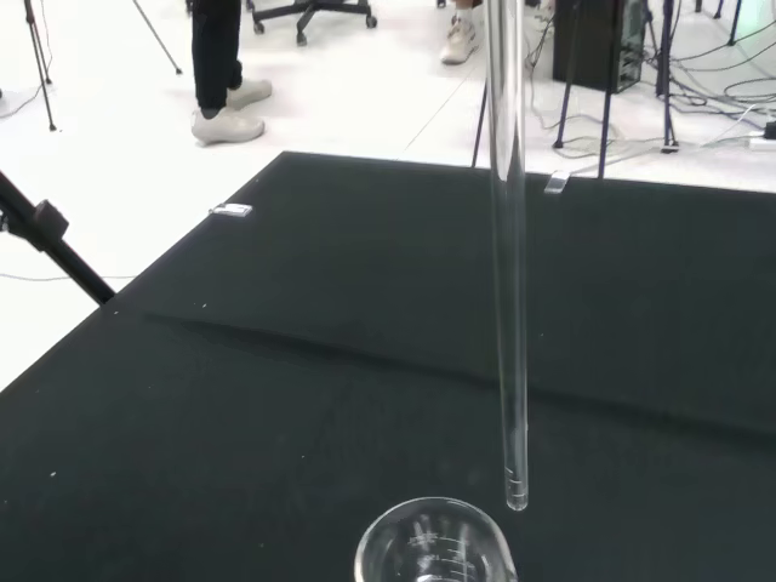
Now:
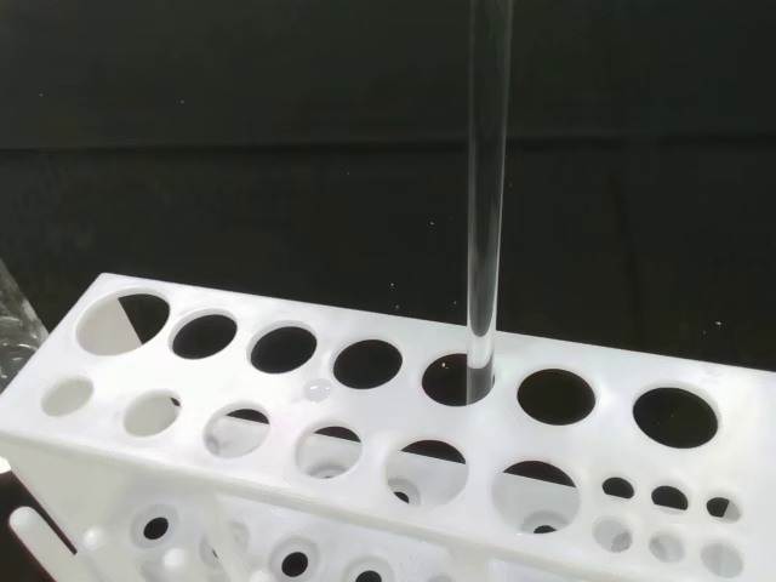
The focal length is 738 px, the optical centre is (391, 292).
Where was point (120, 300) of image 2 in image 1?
out of view
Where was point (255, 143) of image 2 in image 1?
[623, 401]
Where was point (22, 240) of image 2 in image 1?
[419, 465]
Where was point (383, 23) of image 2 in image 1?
[733, 281]
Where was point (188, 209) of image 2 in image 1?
[570, 465]
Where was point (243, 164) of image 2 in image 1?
[615, 423]
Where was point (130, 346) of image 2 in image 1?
out of view
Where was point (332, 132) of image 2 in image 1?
[702, 405]
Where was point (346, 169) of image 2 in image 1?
[725, 453]
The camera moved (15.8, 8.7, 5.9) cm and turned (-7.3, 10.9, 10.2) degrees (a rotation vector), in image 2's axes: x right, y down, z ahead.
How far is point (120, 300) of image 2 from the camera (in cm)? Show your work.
In image 1: out of view, so can't triangulate
Depth by eye ≈ 27.4 cm
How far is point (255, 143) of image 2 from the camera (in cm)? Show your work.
In image 1: (623, 401)
Lens distortion: small
With the camera's turn undone = (623, 401) rotated by (7.3, -10.9, -10.2) degrees = (482, 275)
Disparity in x = 482 - 255 = 227 px
Pixels from centre = 482 - 391 = 91 px
Depth = (focal length * move right - pixels from centre * move ahead) / disparity = (738 * 15.8 - 91 * 5.9) / 227 = (11660.4 - 536.9) / 227 = 11123.5 / 227 = 49.0 cm
